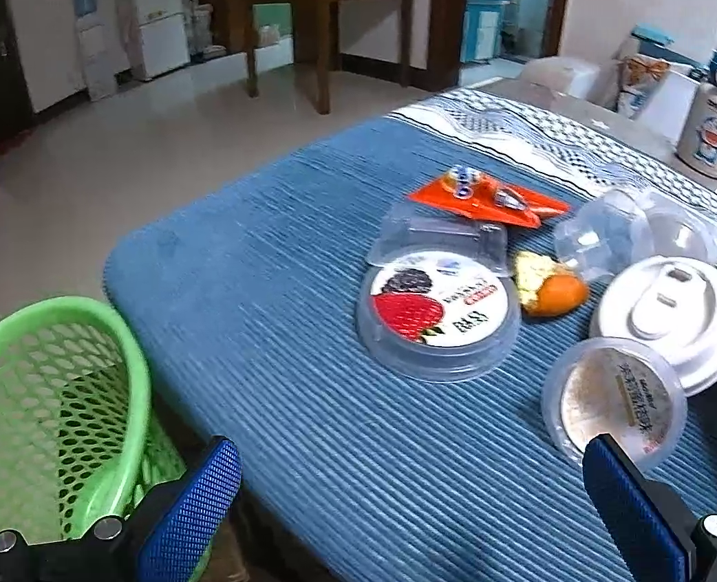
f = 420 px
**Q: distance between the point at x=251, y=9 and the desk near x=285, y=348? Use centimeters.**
~286 cm.

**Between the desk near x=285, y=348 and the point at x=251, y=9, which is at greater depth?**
The point at x=251, y=9.

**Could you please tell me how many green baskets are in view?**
There is one green basket.

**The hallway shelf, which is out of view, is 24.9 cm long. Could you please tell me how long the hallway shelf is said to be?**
24.9 cm

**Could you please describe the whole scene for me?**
A table covered with a ribbed blue cloth holds clear plastic containers, round lids, a shiny orange wrapper and a small orange and yellow piece of something. A green mesh basket stands to the left of the table, and the tips of a gripper show at the bottom of the view. Behind them is a room with a smooth floor and some wooden furniture legs.

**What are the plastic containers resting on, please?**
A table with a blue ribbed cloth.

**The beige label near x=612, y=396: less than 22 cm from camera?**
Yes.

